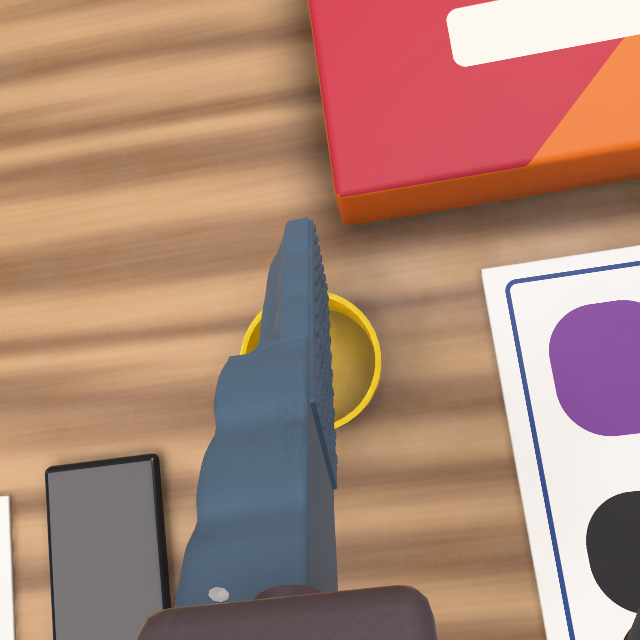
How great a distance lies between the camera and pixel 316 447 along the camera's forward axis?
0.122 m

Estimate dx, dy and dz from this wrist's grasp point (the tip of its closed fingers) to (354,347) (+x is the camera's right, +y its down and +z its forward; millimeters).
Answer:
(20, 40, 129)

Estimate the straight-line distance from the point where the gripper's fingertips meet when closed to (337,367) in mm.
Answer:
139

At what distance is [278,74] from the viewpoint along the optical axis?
36.8cm

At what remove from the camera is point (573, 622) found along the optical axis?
298mm

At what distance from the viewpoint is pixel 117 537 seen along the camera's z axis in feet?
1.076

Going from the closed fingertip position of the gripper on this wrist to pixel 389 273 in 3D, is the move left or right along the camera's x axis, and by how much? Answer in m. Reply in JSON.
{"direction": "right", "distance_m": 0.043}

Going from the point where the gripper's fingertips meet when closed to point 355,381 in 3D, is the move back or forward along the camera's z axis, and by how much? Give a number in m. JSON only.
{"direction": "forward", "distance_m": 0.126}

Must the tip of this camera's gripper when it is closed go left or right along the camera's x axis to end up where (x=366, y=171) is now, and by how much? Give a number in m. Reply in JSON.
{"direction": "right", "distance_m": 0.024}

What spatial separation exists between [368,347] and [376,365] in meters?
0.048

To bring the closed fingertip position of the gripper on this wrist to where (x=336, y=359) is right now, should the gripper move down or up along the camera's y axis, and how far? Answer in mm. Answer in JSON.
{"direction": "down", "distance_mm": 47}

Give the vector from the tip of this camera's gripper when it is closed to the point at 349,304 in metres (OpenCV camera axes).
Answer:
(0.015, 0.015, 0.086)

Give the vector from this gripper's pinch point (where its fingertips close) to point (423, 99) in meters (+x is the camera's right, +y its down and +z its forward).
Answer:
(0.056, -0.097, 0.093)

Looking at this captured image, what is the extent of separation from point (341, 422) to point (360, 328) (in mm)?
72

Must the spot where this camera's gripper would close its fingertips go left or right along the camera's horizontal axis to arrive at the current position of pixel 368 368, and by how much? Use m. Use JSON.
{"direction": "right", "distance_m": 0.029}

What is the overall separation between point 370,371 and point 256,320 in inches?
3.16

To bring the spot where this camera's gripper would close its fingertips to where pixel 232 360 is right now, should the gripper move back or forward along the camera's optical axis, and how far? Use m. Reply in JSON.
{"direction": "back", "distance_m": 0.068}

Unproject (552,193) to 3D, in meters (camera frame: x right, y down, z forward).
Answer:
(0.144, -0.078, 0.335)

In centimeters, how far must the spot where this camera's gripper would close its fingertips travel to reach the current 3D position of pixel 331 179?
16.6

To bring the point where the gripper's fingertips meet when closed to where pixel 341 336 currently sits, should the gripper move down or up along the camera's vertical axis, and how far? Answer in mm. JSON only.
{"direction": "down", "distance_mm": 33}
